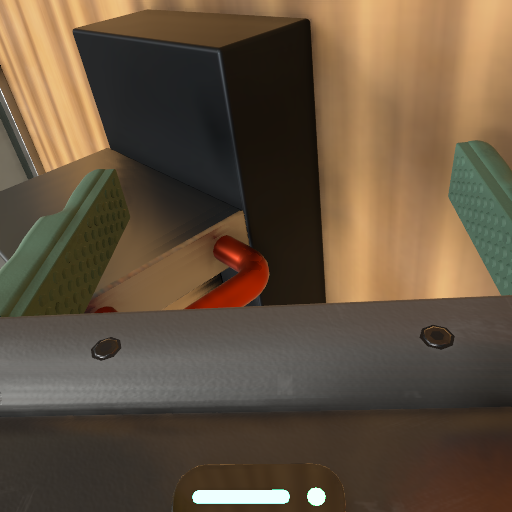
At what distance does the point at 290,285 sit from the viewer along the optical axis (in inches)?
10.11

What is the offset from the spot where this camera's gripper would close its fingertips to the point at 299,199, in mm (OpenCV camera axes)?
(13, -3, 73)

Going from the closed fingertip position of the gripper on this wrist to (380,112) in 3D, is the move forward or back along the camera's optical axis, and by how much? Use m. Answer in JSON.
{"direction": "forward", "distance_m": 0.033}

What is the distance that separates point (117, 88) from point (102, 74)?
0.047 feet

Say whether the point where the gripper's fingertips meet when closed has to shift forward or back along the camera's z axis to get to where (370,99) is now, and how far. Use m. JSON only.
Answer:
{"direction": "forward", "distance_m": 0.033}

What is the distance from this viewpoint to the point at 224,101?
185 mm

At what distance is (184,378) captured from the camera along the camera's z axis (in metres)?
0.07

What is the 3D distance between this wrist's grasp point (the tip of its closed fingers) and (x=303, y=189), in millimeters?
74

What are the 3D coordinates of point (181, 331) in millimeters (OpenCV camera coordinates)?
(-12, 12, 76)

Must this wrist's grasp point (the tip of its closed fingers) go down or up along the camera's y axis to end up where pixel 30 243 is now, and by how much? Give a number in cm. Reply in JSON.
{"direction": "down", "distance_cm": 2.2}

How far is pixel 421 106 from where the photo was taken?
0.18 m

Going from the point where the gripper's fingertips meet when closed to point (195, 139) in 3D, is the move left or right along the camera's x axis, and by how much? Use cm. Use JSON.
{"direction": "left", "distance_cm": 3.6}

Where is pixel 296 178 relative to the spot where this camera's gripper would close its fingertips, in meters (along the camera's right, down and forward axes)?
(0.011, -0.012, 0.066)

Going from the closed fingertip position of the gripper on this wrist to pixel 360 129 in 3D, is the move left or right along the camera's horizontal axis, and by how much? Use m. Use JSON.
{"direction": "right", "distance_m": 0.036}

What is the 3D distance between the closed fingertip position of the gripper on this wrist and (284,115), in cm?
5.8

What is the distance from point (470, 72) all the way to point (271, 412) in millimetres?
145

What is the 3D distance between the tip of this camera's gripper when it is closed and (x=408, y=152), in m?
0.06

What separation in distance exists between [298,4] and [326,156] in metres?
0.07

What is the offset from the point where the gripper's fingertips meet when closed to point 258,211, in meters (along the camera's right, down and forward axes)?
(-0.008, 0.005, 0.057)

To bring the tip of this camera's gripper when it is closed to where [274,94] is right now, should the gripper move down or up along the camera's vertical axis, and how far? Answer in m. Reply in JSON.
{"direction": "up", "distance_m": 0.042}
